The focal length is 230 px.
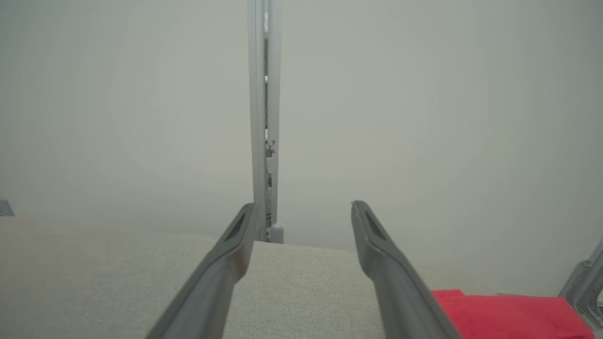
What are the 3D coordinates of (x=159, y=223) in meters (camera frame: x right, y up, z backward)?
(-0.470, -0.117, -0.765)

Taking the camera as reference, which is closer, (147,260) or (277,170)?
(147,260)

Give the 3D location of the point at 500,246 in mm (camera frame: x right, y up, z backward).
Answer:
(568, -165, -649)

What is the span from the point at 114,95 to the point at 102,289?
0.574m

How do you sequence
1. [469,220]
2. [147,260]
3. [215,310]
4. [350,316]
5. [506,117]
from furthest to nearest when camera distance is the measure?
1. [469,220]
2. [506,117]
3. [147,260]
4. [350,316]
5. [215,310]

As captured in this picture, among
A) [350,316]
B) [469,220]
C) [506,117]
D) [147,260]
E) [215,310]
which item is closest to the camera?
[215,310]

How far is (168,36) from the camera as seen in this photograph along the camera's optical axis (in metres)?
0.556

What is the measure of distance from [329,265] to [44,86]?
0.930 metres

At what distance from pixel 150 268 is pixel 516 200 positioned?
0.835 meters

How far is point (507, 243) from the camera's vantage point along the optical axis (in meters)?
0.644

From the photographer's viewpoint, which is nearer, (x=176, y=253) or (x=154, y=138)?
(x=176, y=253)

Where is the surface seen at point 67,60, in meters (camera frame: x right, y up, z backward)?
(-0.636, 0.348, -0.600)

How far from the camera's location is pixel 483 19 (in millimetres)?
472

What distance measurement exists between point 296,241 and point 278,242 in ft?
0.188

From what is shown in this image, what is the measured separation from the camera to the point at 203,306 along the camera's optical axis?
6.3 centimetres

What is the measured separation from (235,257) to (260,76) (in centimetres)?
58.2

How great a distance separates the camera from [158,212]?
2.460 ft

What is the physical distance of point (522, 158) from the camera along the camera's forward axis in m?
0.560

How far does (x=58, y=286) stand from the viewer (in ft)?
0.936

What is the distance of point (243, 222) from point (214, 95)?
598 millimetres

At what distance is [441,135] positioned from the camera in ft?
1.866

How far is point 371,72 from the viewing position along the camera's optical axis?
0.541 meters
